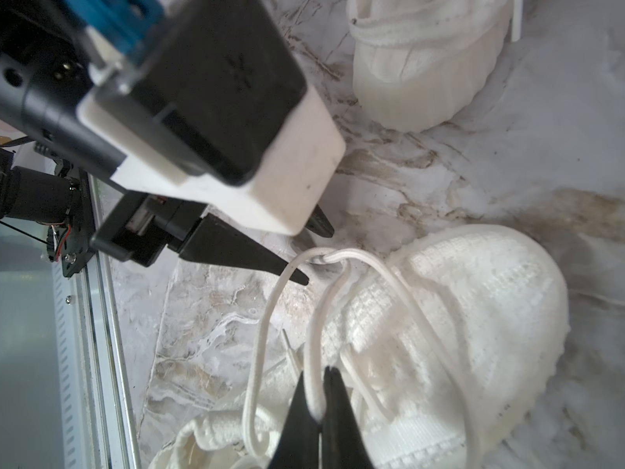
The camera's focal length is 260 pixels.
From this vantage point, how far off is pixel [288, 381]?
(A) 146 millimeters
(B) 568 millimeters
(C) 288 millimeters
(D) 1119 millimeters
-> A
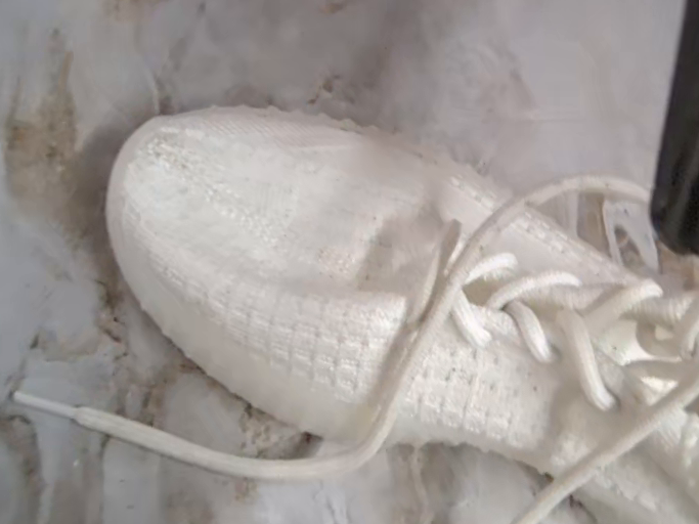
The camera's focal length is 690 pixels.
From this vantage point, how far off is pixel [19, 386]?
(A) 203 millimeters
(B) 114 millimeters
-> A
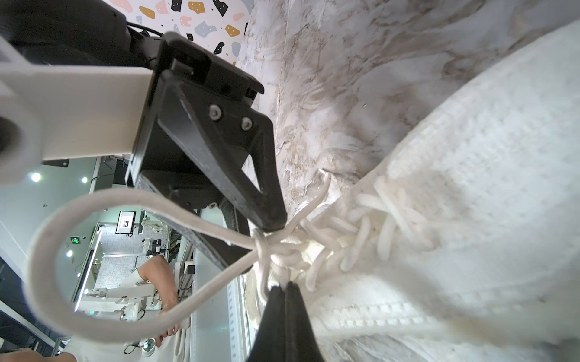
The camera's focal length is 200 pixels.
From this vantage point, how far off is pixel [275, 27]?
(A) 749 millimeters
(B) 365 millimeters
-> B
